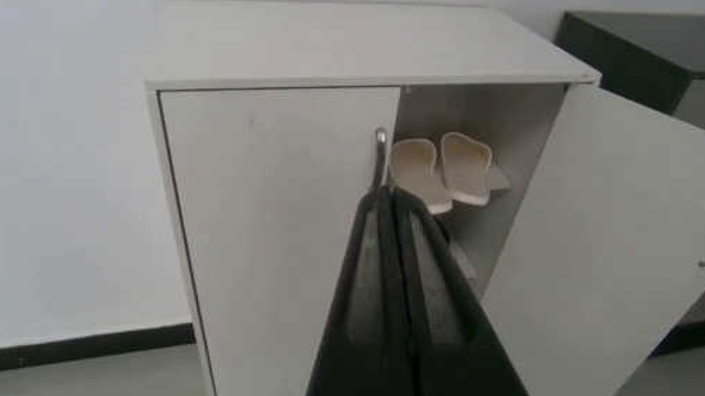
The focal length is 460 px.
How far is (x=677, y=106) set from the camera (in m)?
0.58

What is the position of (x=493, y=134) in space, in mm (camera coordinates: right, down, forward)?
(219, -99, 720)

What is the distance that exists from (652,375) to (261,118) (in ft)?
3.96

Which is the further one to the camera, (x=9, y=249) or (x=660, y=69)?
(x=9, y=249)

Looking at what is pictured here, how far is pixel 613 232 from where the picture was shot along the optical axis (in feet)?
1.79

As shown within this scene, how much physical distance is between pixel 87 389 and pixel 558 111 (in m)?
0.96

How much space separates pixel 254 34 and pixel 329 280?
1.017ft

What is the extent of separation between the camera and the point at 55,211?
2.355 ft

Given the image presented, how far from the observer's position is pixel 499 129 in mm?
701

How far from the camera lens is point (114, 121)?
0.66 metres

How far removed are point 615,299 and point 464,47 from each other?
36.6 centimetres

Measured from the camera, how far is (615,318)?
0.57 meters

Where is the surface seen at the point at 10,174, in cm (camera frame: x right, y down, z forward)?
(-50.1, -3.4, 66.6)

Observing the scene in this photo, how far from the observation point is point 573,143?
55.2 cm

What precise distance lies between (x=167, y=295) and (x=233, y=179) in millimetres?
531

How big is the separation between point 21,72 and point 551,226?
28.39 inches

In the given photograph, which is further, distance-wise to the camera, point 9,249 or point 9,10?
point 9,249

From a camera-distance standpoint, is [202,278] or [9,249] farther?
[9,249]

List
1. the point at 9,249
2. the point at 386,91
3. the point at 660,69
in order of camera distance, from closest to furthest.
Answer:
1. the point at 386,91
2. the point at 660,69
3. the point at 9,249

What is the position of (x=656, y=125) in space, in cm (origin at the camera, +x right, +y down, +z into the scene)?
(31.3, -7.4, 47.2)

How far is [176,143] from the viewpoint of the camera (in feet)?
1.38

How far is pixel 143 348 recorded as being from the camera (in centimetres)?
94.2

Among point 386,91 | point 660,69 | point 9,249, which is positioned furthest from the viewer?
point 9,249
